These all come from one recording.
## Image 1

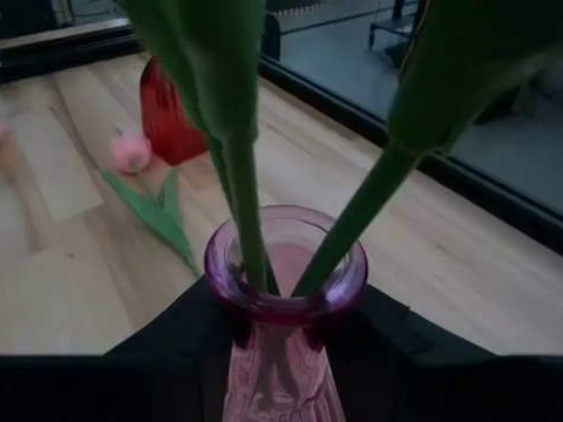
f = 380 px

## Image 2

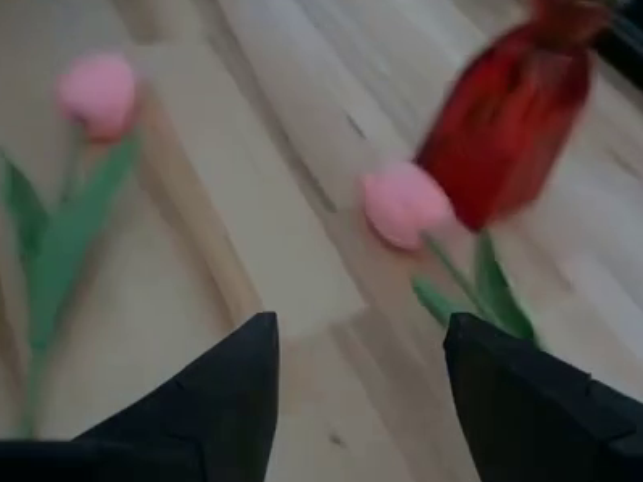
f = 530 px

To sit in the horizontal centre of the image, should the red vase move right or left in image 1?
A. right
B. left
A. right
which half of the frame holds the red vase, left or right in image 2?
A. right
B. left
A. right
